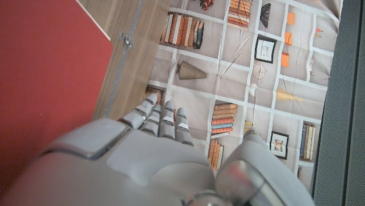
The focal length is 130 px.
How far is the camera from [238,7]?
0.585 meters

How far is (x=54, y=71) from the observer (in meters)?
0.088

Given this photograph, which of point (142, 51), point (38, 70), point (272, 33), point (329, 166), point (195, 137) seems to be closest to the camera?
point (38, 70)

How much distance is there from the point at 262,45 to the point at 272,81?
16.2 centimetres

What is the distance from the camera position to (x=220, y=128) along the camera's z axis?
0.562 m

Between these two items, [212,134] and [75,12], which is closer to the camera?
[75,12]

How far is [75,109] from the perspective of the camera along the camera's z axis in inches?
4.55

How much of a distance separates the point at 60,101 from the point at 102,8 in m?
0.137

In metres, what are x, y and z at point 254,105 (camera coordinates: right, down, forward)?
(0.318, -0.008, 0.584)

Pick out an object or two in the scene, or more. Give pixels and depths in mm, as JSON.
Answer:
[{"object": "red notebook", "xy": [46, 81], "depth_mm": 85}]

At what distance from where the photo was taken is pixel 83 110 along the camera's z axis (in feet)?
0.411

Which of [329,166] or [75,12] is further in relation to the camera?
[329,166]

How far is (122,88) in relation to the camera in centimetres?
29.2

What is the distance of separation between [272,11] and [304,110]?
46.3cm

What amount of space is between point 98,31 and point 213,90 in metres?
0.488

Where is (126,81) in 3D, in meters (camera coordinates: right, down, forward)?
(-0.141, -0.058, 0.308)

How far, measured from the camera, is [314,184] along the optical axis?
113.4 centimetres

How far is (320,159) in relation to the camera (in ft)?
3.766
